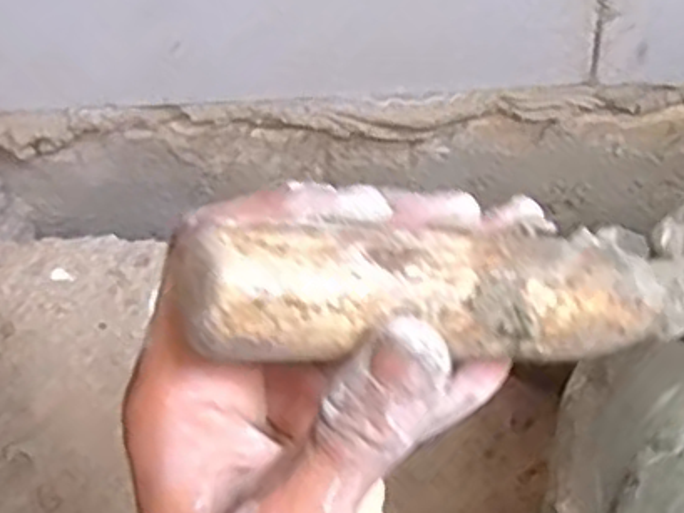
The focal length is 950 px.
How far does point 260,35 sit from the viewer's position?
67.6 cm

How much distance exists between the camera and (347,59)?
26.99 inches

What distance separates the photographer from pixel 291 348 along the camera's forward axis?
0.216 m

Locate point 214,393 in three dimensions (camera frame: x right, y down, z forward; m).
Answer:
(-0.030, 0.033, 0.237)

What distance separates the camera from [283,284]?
0.211 m

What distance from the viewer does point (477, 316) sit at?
8.99 inches

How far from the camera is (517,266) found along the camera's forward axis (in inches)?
9.17

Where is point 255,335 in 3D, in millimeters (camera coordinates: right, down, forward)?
(-18, 17, 212)

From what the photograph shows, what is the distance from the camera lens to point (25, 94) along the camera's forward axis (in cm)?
74.5

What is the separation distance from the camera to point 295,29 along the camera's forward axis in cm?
66.7

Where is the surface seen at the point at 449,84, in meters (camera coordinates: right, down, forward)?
(0.081, -0.127, 0.697)

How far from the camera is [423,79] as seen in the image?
0.695 m
